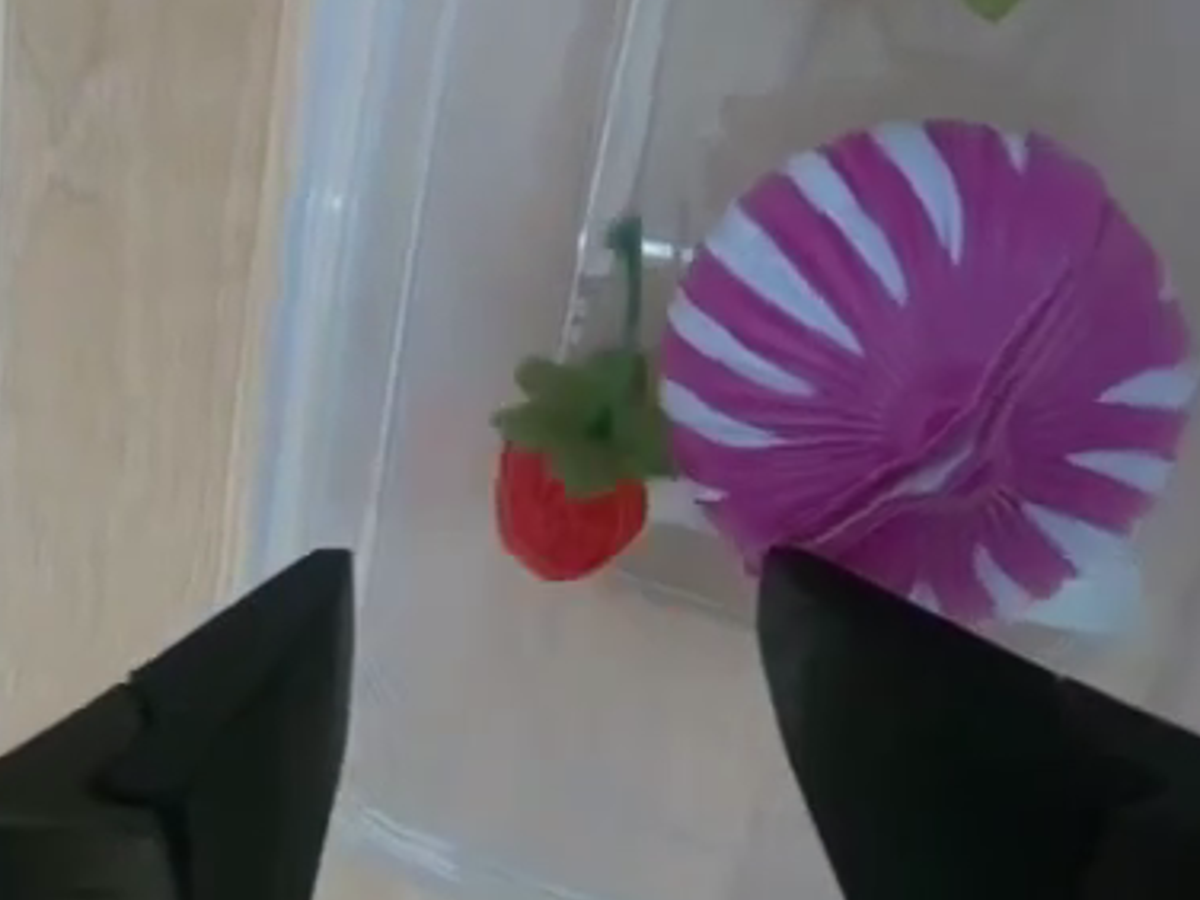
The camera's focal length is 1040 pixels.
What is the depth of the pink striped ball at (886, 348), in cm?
9.7
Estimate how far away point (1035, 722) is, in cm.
6.7
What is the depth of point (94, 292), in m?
0.168
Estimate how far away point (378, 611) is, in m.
0.168
